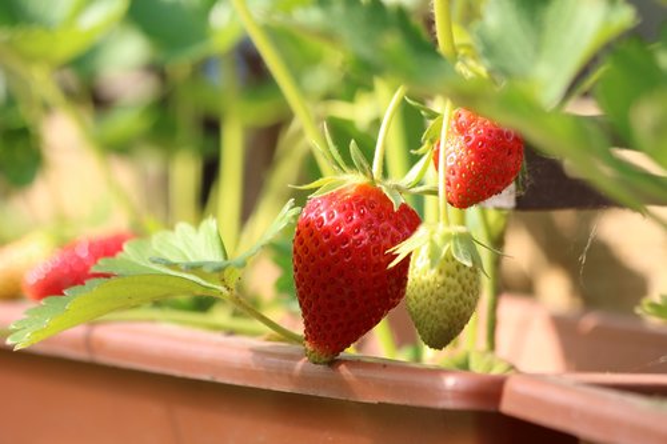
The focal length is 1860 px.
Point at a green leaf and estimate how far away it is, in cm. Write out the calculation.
Pixel: (95, 304)
Edges: (12, 328), (207, 288)
Size in the image = √((207 − 12)² + (328 − 288)²) = 199 px
Real size ≈ 4.3 cm
Depth = focal length × real size / size in the image = 1860 × 4.3 / 199 = 40.2 cm
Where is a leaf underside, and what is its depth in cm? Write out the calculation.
Pixel: (146, 276)
Edges: (7, 340), (298, 212)
Size in the image = √((298 − 7)² + (340 − 212)²) = 318 px
Real size ≈ 6.9 cm
Depth = focal length × real size / size in the image = 1860 × 6.9 / 318 = 40.4 cm
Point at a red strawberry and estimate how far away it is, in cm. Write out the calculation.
Pixel: (348, 266)
Edges: (324, 362), (368, 184)
Size in the image = √((368 − 324)² + (362 − 184)²) = 183 px
Real size ≈ 3.9 cm
Depth = focal length × real size / size in the image = 1860 × 3.9 / 183 = 39.6 cm
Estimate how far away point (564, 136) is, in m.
0.312
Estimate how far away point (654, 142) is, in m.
0.309
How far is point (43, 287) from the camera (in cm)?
55.4
